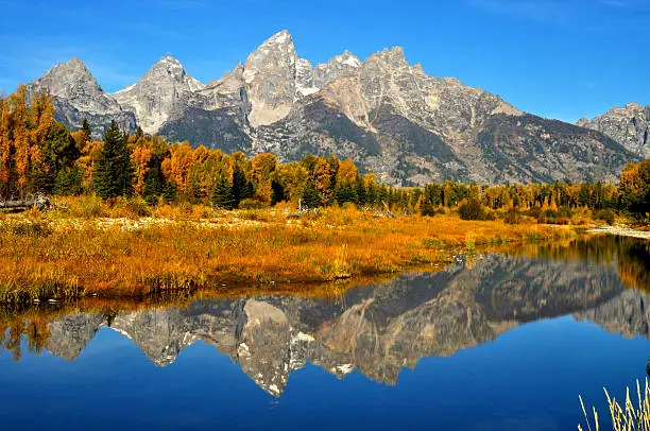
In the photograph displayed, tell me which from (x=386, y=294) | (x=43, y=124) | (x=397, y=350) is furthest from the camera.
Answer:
(x=43, y=124)

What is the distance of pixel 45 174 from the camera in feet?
228

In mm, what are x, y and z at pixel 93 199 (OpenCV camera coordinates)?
(-19951, -1422, 46531)

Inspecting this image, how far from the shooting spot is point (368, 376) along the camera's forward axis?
16.0 m

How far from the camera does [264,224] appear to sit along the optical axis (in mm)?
48188

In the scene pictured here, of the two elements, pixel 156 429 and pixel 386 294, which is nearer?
pixel 156 429

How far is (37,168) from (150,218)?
25.3m

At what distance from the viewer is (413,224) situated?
68.6m

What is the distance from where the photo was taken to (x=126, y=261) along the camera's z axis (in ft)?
87.4

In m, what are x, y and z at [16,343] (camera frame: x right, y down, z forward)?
(-9.74, 4.04, 17.00)

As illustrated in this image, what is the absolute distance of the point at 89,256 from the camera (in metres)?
27.2

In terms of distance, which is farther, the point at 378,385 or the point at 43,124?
the point at 43,124

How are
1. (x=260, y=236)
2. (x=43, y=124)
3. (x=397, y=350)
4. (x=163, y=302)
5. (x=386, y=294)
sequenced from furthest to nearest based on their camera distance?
(x=43, y=124) > (x=260, y=236) > (x=386, y=294) > (x=163, y=302) > (x=397, y=350)

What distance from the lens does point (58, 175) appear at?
3127 inches

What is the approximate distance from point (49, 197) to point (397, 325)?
41.0m

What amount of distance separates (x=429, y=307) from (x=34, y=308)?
56.2ft

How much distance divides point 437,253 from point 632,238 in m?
45.4

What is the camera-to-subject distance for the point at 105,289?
23688 mm

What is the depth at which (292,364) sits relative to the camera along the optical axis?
1706 cm

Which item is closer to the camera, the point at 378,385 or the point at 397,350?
the point at 378,385

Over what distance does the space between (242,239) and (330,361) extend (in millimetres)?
19961

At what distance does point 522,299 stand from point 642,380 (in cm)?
1390

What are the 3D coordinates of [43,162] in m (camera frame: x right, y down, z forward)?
(-33.82, -6.31, 64.62)
